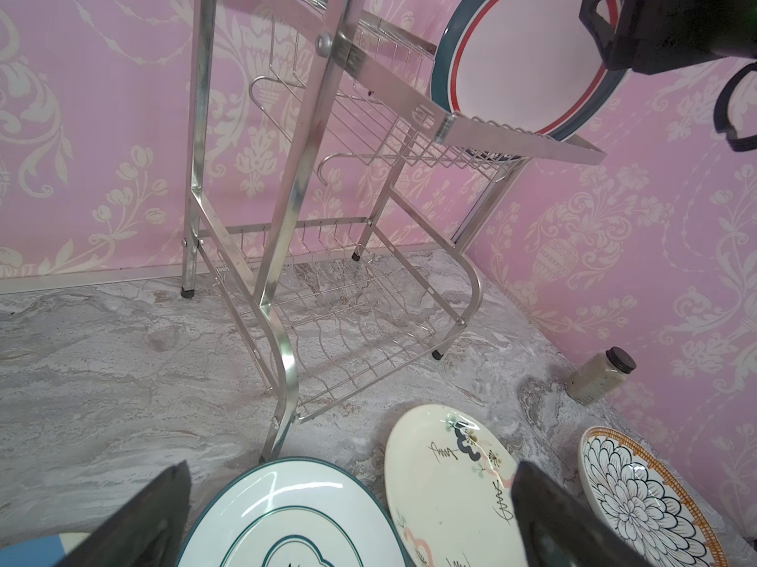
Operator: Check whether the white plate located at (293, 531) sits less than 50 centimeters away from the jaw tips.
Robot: yep
